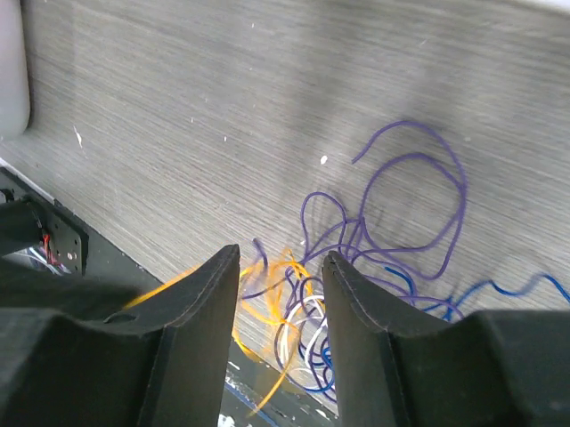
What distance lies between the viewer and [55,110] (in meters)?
0.366

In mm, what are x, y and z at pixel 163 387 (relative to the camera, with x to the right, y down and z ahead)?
(-22, 31, 61)

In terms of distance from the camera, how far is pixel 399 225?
20.7cm

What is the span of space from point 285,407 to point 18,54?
0.429 metres

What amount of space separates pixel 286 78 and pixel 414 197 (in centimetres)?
10.7

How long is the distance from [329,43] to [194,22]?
105 millimetres

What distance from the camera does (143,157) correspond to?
31.2 cm

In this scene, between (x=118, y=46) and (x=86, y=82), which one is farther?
(x=86, y=82)

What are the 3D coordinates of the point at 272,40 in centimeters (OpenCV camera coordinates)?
(-0.9, -10.7, 21.5)

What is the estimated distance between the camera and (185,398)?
72 millimetres

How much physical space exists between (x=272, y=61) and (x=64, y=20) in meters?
0.231

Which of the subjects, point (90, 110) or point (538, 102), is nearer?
point (538, 102)

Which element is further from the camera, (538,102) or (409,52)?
(409,52)

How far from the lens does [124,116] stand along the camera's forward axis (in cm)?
31.1

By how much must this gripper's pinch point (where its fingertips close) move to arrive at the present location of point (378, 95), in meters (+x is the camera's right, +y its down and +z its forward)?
(0.053, -0.083, 0.043)

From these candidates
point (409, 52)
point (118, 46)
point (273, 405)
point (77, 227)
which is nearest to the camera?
point (409, 52)

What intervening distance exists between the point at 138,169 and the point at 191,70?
114 mm

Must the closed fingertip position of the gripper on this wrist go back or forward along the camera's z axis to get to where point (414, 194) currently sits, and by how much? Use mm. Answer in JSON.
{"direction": "forward", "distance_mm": 48}

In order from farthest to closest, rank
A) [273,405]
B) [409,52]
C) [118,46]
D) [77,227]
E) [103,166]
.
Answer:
[77,227], [103,166], [273,405], [118,46], [409,52]

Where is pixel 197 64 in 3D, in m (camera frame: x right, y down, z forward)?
(-0.064, -0.108, 0.251)

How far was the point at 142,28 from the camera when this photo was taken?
0.269 meters

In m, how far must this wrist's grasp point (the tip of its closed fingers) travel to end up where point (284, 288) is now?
0.126

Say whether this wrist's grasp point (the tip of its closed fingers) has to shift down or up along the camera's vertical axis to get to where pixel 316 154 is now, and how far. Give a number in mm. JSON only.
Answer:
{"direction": "up", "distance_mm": 55}

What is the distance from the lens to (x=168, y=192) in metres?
0.308

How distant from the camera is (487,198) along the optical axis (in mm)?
178

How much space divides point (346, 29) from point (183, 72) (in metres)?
0.131

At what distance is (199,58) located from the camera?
24.9 centimetres
